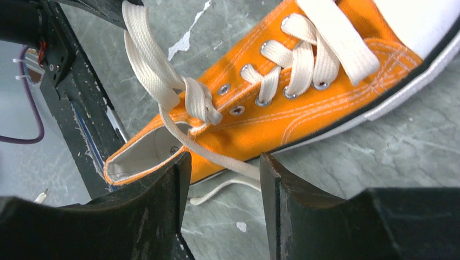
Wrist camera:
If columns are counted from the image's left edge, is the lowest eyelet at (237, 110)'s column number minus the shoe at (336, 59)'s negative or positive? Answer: Negative.
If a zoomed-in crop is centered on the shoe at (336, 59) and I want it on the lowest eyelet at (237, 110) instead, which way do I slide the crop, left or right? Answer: Left.
